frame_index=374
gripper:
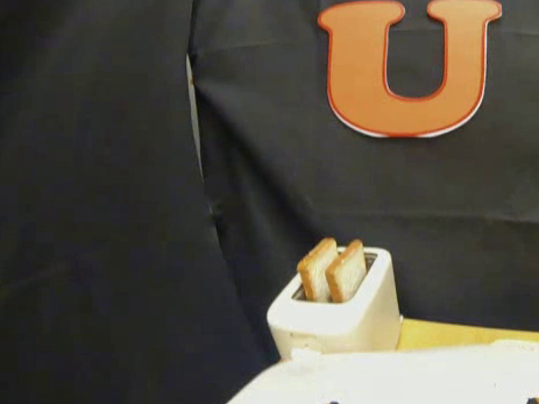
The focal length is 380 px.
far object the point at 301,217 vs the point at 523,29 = The point at 301,217
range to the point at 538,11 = 42.6 cm
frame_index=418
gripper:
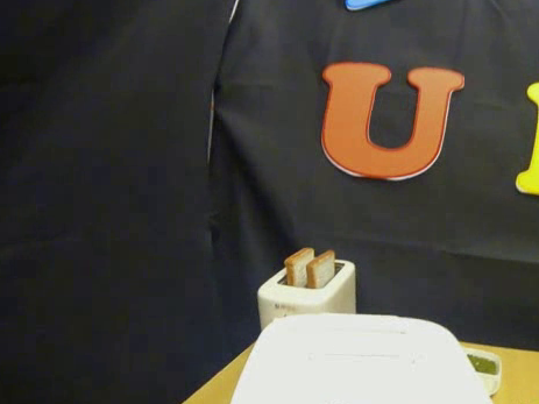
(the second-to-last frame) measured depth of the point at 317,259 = 43.9 cm
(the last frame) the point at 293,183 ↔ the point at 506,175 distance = 46.4 cm
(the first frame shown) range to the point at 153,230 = 68.5 cm
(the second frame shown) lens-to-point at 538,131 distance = 61.4 cm
